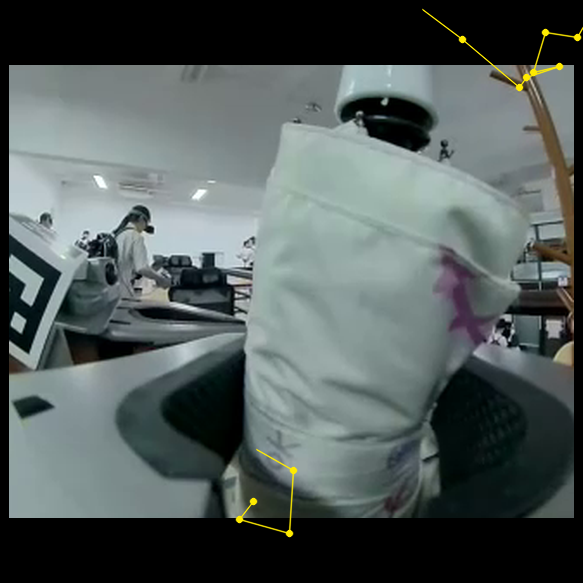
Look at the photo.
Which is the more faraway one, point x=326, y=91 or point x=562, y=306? I'd go with point x=326, y=91.
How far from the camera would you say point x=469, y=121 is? 3.04 metres, roughly.
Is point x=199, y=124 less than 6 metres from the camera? Yes.
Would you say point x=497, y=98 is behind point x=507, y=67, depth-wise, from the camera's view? Yes.
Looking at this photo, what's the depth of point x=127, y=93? About 2.54 metres.
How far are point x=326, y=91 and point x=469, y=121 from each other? roughly 2.55 metres
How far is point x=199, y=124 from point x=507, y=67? I get 4.29 metres.
